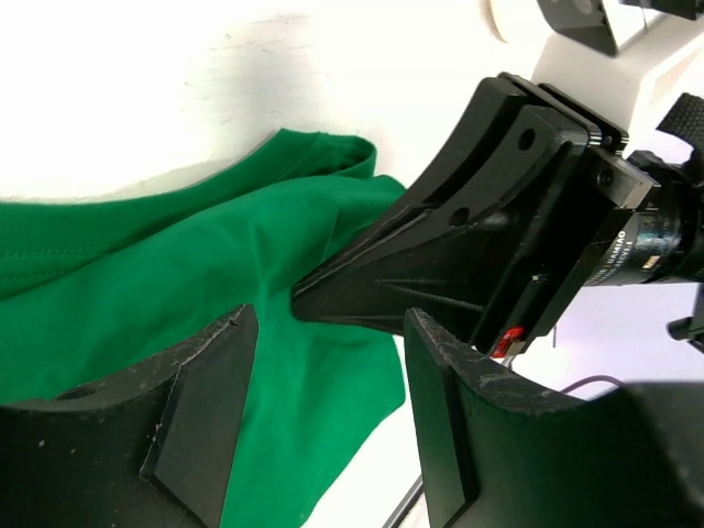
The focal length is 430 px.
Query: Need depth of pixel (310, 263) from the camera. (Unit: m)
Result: It's about 0.195 meters away.
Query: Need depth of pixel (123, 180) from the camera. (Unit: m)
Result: It's about 0.170 meters away.
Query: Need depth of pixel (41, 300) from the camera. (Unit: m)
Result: It's about 0.143 meters away.
